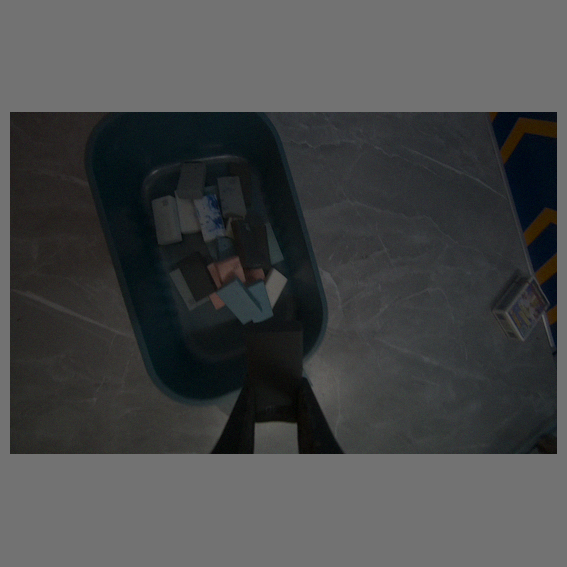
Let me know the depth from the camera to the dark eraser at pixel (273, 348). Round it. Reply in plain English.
Looks like 3 inches.

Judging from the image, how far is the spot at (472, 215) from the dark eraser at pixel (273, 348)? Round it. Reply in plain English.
It's about 17 inches.

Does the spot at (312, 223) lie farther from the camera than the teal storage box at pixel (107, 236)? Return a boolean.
true

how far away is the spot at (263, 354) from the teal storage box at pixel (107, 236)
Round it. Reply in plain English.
Somewhere around 6 inches.

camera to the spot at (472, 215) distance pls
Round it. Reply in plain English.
I'd say 13 inches.

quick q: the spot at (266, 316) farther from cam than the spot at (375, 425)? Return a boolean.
false

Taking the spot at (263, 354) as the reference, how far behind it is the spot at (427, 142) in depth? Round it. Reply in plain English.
Depth difference is 9 inches.

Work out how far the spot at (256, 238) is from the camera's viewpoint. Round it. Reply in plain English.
It's about 8 inches away.

